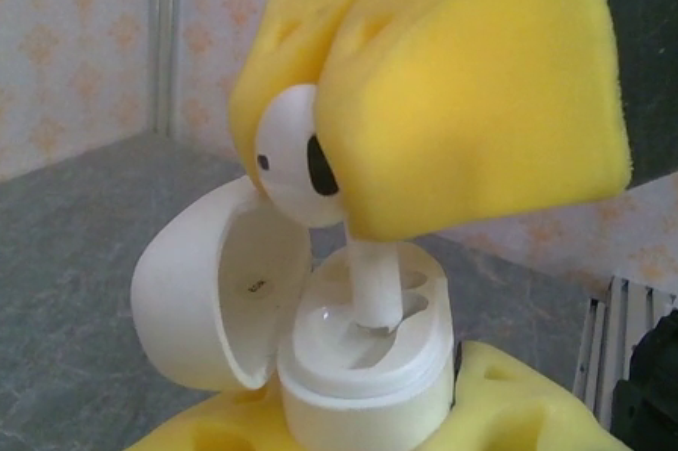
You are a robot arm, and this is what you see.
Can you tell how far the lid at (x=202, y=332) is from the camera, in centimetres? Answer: 6.9 cm
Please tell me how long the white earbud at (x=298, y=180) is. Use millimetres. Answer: 15 mm
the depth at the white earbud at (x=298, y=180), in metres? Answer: 0.063 m
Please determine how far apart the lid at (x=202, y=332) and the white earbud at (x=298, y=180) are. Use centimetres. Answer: 2.2 cm
